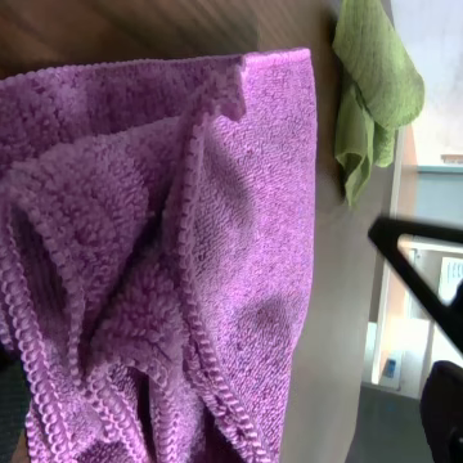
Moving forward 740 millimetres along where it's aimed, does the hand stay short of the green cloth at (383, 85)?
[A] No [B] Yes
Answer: A
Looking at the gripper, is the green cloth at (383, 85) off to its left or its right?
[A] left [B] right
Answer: B
